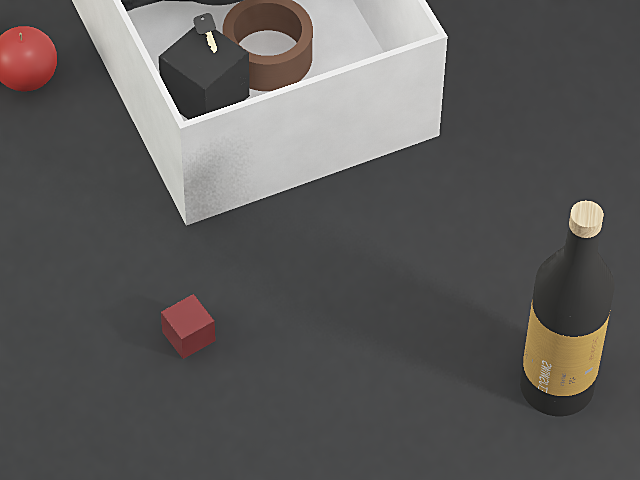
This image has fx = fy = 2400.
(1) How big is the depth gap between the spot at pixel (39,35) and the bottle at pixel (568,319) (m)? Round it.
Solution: around 0.3 metres
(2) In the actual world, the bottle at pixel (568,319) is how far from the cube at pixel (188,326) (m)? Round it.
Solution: around 0.4 metres
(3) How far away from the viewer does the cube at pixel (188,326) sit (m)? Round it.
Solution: around 2.4 metres
